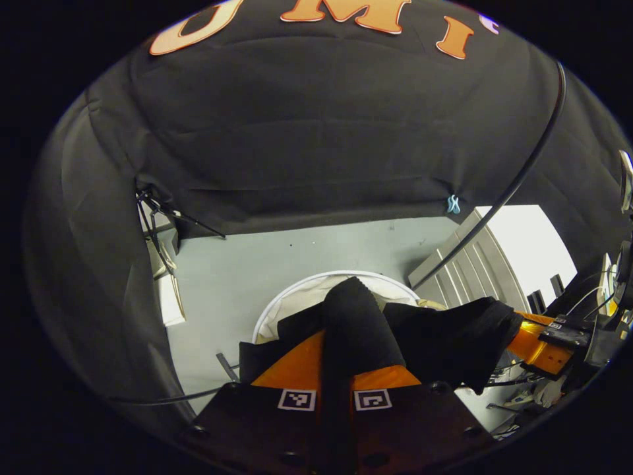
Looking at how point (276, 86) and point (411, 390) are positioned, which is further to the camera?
point (276, 86)

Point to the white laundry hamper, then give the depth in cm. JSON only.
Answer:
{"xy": [283, 303], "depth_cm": 42.2}

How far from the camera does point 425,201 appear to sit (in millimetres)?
1071

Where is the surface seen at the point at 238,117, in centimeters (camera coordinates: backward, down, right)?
(-56.2, -45.2, -27.1)

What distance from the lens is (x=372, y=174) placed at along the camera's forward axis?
87.1 cm

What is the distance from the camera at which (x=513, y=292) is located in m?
0.350

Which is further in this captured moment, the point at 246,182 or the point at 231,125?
the point at 246,182

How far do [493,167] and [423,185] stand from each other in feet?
1.709

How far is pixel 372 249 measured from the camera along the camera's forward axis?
104.6 cm

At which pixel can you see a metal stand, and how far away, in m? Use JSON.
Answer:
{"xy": [155, 231], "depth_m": 0.807}

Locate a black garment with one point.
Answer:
(442, 337)

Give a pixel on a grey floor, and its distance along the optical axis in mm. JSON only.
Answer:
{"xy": [244, 264], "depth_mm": 976}

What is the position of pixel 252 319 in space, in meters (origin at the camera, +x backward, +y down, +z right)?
(-0.814, 0.394, -0.280)

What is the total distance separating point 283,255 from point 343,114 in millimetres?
749

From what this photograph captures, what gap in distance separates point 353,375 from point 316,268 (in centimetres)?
89.5

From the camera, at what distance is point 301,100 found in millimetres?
548

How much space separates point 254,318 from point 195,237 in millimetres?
619

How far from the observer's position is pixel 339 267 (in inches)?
38.68

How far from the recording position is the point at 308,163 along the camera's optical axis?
2.583 feet

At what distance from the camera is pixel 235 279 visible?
926mm

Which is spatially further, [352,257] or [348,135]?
[352,257]
